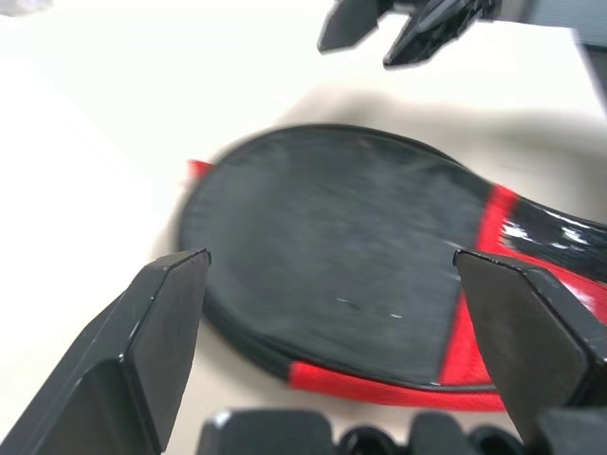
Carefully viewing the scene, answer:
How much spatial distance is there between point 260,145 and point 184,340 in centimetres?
18.9

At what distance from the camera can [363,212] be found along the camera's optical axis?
21.0 cm

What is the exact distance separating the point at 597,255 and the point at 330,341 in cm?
14.7

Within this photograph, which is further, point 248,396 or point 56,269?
point 56,269

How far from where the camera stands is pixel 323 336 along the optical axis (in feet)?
0.501

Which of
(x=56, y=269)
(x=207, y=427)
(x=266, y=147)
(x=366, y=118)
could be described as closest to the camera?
(x=207, y=427)

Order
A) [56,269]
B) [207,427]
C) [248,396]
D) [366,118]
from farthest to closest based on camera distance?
[366,118] > [56,269] > [248,396] > [207,427]

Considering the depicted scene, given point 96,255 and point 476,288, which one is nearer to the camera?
point 476,288

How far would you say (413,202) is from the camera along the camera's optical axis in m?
0.215

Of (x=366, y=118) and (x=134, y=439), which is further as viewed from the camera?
(x=366, y=118)

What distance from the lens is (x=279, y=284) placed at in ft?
0.565

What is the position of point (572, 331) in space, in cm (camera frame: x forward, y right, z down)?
(6.2, 4.5, 1.7)

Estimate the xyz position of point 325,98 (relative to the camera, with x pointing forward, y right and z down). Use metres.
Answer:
(0.346, 0.021, -0.122)

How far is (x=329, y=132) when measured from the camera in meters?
0.265

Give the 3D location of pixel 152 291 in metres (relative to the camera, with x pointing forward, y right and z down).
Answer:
(0.071, -0.028, 0.012)

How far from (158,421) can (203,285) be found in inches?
1.47

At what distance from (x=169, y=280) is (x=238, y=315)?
0.087 m

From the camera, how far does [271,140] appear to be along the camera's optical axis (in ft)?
0.841

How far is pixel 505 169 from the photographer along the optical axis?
10.56 inches

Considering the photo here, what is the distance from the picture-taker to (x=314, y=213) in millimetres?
208

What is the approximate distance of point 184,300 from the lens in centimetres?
8.3

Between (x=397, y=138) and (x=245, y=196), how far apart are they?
0.372 ft

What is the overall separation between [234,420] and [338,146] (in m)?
0.224
